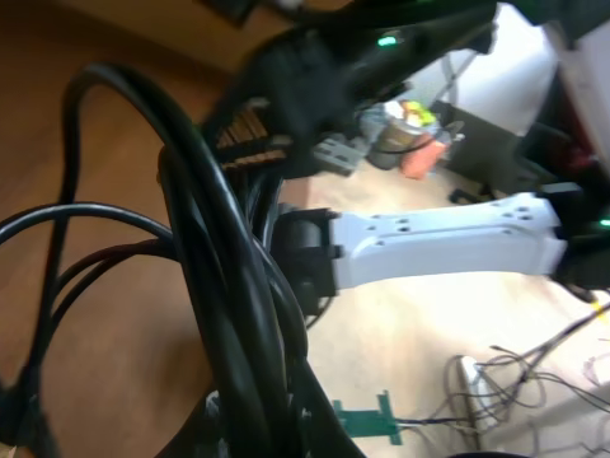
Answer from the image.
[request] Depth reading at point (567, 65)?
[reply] 27.3 cm
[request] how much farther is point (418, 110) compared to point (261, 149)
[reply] 230.4 cm
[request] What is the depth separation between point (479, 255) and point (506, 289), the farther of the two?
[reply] 192.1 cm
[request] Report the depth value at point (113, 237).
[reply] 49.7 cm
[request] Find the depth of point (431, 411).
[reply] 160.3 cm
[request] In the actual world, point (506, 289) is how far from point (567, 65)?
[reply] 228.0 cm
